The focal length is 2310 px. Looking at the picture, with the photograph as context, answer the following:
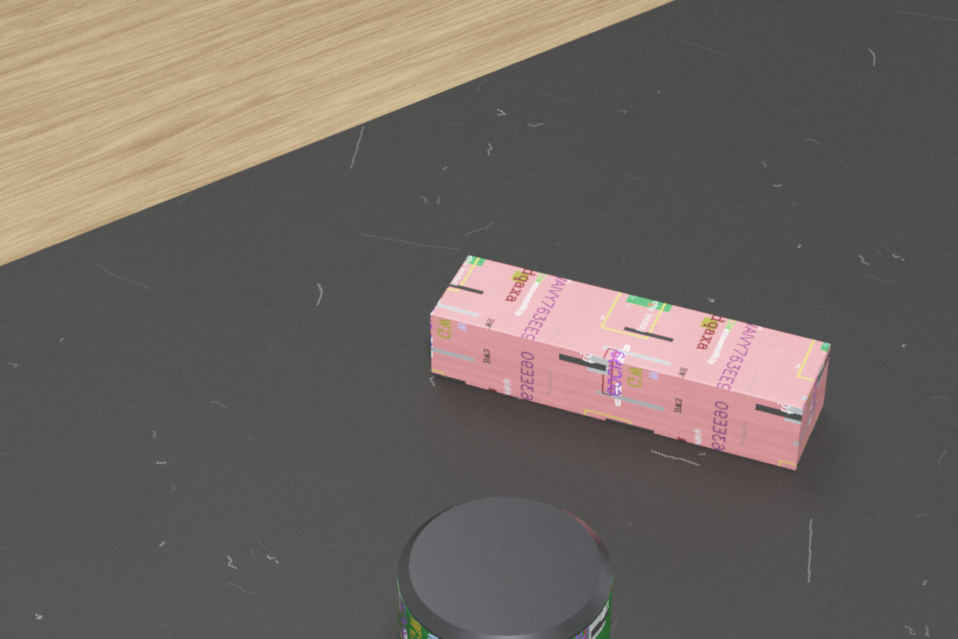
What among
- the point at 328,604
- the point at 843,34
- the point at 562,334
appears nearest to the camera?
the point at 328,604

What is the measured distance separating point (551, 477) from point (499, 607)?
0.210m

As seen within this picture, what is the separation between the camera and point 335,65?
2808 mm

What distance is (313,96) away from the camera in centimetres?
275.7

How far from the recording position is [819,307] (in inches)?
42.08

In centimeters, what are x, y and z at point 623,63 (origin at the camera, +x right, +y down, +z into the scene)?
(7.6, -13.5, 122.4)

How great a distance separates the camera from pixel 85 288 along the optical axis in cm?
108.1

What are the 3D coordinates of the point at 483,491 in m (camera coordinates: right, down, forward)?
(0.002, 0.073, 0.976)

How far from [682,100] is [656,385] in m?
0.257

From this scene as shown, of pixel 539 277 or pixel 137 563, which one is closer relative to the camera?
pixel 137 563

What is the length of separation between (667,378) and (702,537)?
0.071 m

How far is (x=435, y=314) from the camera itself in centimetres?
100.9

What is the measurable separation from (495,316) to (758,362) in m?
0.116

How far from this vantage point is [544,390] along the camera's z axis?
1.012m

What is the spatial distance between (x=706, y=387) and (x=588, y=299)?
2.89 inches

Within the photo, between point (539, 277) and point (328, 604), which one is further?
point (539, 277)

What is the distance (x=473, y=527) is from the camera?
0.806 metres

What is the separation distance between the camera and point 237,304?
1072 millimetres

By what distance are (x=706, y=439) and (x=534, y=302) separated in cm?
9.6

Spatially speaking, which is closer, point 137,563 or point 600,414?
point 137,563

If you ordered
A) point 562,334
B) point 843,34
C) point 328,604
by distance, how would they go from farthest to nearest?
point 843,34 > point 562,334 > point 328,604

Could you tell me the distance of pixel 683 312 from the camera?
3.311ft

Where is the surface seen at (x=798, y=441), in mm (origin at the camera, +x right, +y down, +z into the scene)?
(134, 51, 974)
